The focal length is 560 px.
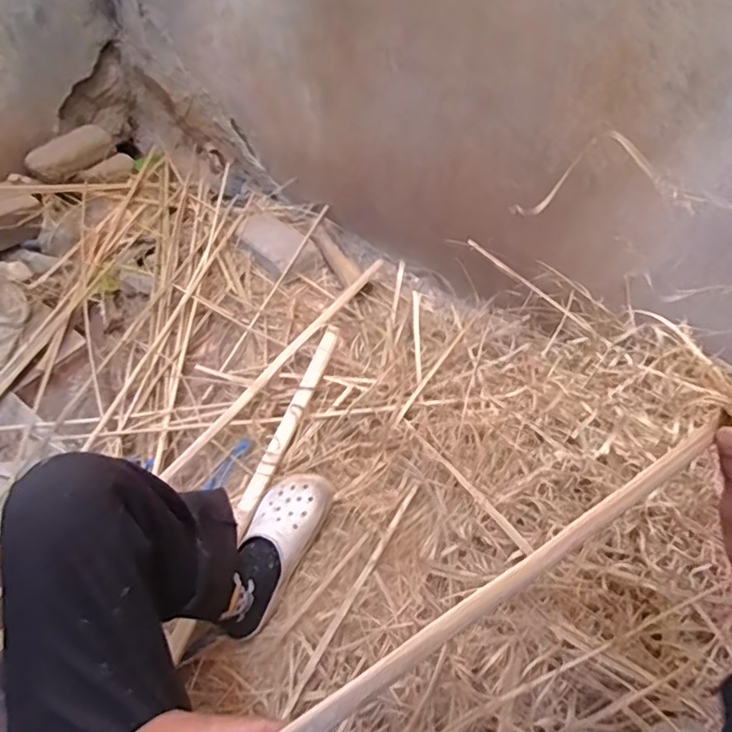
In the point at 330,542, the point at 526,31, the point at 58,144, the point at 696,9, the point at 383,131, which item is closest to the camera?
the point at 696,9

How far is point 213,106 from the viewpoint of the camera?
4.485 ft

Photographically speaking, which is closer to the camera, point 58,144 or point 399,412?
point 399,412

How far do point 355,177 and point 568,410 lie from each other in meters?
0.667

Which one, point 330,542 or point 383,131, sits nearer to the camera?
point 330,542

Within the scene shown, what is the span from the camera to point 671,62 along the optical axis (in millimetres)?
677

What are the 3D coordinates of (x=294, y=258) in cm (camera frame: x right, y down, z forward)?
(-16.0, -24.1, 126.3)

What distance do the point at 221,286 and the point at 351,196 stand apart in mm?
361

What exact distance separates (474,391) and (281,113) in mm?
745

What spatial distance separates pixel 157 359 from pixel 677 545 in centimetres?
93.7

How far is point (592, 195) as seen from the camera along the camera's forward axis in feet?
2.837

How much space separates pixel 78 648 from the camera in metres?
0.454

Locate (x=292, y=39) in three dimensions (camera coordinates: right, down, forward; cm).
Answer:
(-13.8, -61.4, 105.7)

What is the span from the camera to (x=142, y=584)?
1.621ft

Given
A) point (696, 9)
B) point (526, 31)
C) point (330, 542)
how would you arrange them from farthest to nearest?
point (330, 542)
point (526, 31)
point (696, 9)

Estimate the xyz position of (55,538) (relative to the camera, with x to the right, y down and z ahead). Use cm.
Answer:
(-26.0, 14.4, 47.1)

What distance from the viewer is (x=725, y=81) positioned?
2.138 ft

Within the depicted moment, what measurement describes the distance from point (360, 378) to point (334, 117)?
0.555m

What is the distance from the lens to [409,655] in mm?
286

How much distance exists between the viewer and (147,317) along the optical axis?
3.954ft

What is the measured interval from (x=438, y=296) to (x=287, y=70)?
21.74 inches

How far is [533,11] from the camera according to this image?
2.414ft
